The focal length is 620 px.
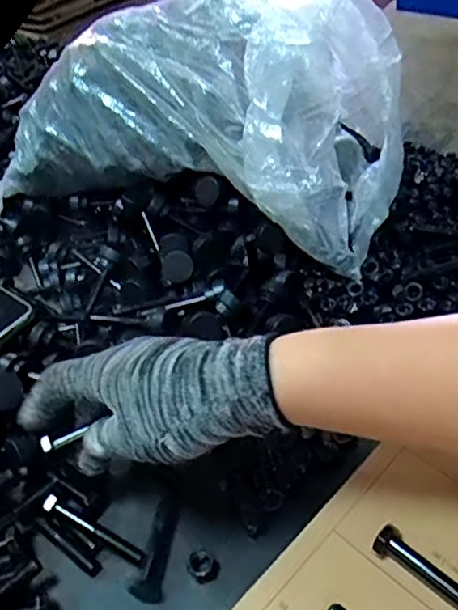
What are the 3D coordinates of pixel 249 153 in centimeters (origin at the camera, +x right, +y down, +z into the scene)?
(1.6, -12.1, 49.2)

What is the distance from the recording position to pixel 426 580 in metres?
0.318

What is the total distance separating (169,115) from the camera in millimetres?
520

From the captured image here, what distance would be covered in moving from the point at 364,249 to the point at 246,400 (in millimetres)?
278

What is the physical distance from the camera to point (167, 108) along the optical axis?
52.0cm

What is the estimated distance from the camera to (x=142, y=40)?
0.566m

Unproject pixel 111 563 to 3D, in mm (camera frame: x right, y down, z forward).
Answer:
(-73, 160, 385)

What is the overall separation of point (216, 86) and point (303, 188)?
12.4cm

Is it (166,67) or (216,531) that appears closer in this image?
(216,531)

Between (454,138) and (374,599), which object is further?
(454,138)

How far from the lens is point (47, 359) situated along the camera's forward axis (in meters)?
0.512

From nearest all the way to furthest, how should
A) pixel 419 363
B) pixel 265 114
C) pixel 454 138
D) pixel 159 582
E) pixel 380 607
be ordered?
pixel 419 363 < pixel 380 607 < pixel 159 582 < pixel 265 114 < pixel 454 138

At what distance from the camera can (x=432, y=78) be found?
84.1cm

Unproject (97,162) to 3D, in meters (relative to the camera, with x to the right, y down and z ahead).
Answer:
(-0.122, -0.132, 0.572)

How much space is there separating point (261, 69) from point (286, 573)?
1.194ft

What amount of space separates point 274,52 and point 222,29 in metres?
0.078

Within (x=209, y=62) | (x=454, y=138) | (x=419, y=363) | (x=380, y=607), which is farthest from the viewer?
(x=454, y=138)

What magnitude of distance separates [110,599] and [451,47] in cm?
81.1

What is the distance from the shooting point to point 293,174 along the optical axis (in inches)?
19.14

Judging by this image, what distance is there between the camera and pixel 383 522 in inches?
13.53

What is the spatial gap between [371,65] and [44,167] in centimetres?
32.3

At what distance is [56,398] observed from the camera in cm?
36.3

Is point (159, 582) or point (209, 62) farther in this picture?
point (209, 62)
